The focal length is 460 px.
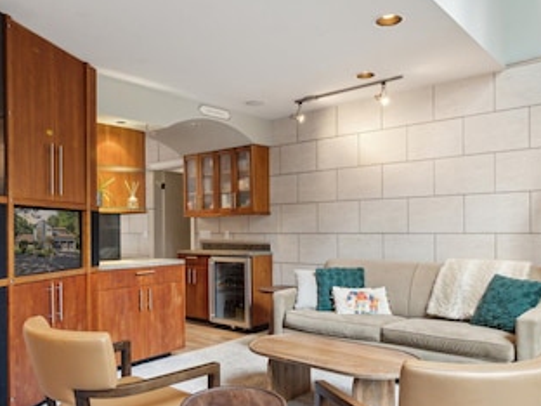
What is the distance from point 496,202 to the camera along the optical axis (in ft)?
13.7

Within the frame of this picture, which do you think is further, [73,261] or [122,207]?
[122,207]

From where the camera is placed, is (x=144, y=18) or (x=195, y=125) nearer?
(x=144, y=18)

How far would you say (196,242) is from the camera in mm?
6762

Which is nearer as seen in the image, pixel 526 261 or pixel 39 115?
pixel 39 115

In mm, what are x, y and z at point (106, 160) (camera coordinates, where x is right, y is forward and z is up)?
(-1634, 4626, 405)

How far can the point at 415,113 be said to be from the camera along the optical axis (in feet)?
15.5

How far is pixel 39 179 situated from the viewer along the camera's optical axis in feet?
10.2

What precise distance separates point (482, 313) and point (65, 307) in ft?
10.4

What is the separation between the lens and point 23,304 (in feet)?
9.58

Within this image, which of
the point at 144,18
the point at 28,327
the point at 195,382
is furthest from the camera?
the point at 195,382

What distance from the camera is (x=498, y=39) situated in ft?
12.9

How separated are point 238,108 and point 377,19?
2461 mm

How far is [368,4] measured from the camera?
2921 millimetres

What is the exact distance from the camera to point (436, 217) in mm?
4518

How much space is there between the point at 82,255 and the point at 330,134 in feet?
9.95

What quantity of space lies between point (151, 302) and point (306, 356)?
1.97 meters

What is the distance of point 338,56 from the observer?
12.6 ft

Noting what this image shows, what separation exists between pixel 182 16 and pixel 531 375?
8.93 ft

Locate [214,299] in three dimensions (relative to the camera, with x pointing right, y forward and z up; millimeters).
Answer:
(-728, 5834, -1246)

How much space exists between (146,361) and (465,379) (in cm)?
354

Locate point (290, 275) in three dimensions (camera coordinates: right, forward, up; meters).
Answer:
(0.24, 5.63, -0.90)

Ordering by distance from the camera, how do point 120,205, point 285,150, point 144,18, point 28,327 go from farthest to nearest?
point 285,150 > point 120,205 > point 144,18 > point 28,327
